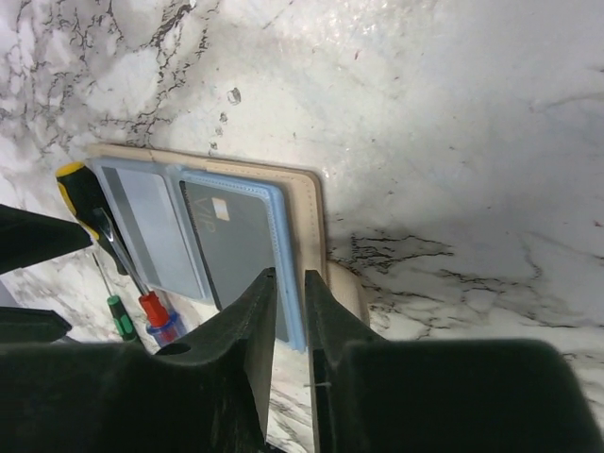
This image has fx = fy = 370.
At what distance from the camera does pixel (41,337) appear? Answer: 17.3 cm
what depth is pixel (106,288) at Answer: 35.4 cm
Compare the depth of pixel (54,338) and pixel (310,306); which is closer to the camera? Answer: pixel (310,306)
From where this photo was taken, how far away is pixel (509,225)? Answer: 11.1 cm
